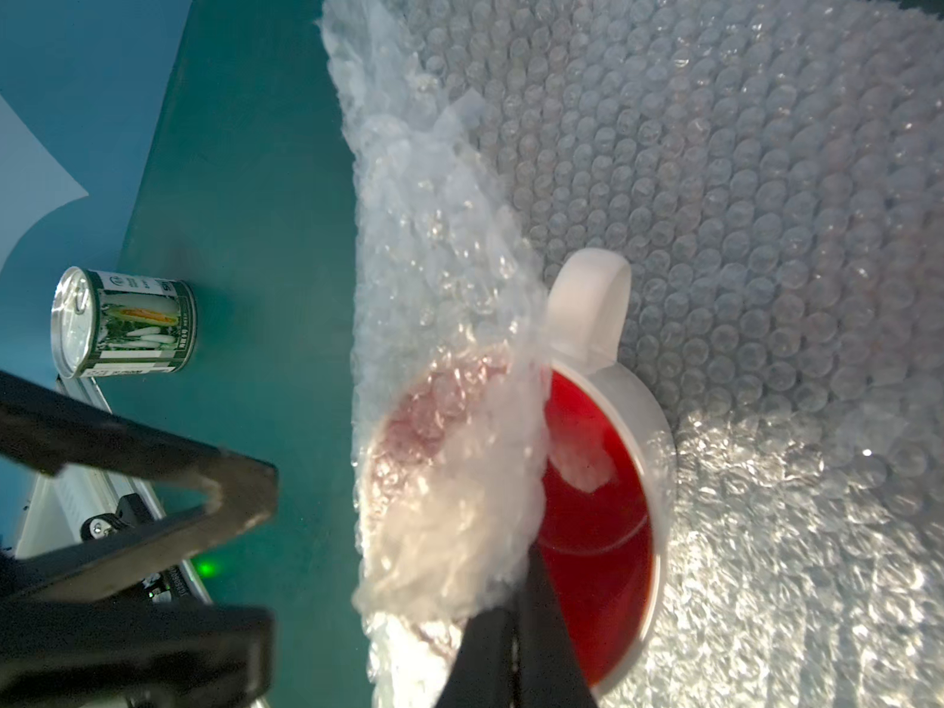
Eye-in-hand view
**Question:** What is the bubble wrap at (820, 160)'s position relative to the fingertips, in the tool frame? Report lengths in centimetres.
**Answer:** right 10.7 centimetres, up 7.9 centimetres, forward 8.7 centimetres

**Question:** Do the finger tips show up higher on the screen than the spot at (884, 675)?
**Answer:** yes

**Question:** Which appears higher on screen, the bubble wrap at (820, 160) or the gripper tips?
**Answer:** the bubble wrap at (820, 160)

